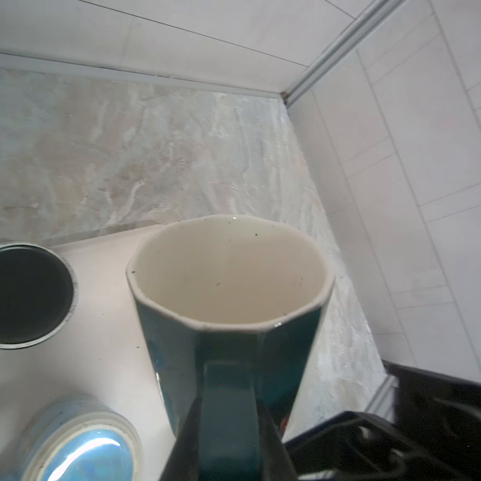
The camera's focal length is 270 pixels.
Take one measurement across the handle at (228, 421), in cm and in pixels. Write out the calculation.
True size ≈ 1.5 cm
Endpoints: (200, 421), (257, 421)
Size in the image = 257 − 200 = 57 px
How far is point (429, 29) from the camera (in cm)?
51.9
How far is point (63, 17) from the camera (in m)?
0.351
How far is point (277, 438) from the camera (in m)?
0.068
